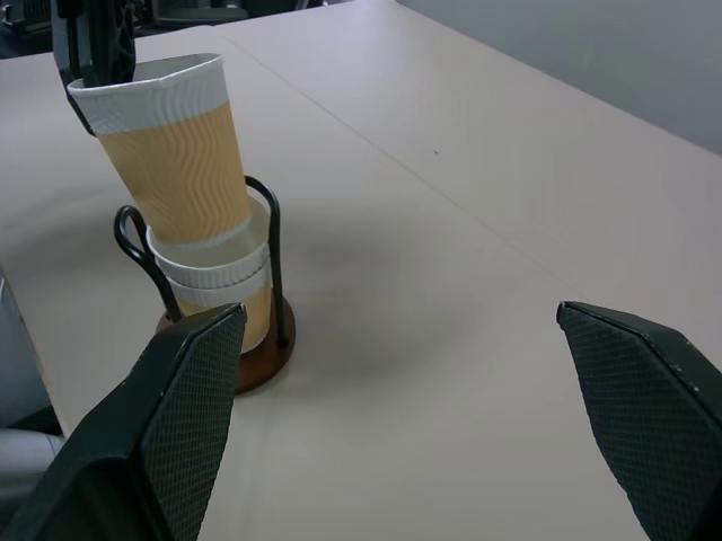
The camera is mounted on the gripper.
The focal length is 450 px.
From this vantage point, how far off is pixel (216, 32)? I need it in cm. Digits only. 77.4
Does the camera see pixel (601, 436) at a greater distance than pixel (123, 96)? no
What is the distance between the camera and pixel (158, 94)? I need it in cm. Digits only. 18.5
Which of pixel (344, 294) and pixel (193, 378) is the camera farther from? pixel (344, 294)
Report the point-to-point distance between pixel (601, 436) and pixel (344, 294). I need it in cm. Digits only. 29.1
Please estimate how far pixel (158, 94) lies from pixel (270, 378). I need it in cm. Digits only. 19.9
